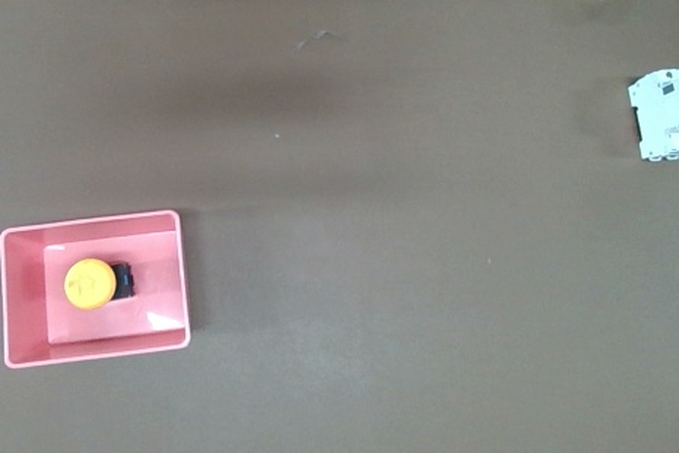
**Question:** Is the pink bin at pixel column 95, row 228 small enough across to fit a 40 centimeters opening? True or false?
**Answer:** True

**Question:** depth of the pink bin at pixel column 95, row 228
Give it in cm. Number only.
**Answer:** 47.9

